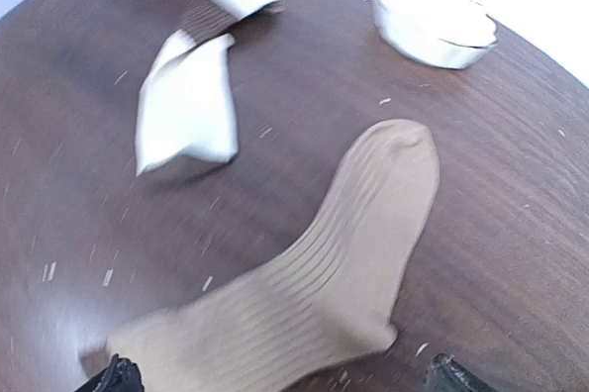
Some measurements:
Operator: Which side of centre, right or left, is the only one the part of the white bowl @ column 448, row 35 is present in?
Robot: Right
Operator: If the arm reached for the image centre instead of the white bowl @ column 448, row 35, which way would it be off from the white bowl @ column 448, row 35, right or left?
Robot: Left
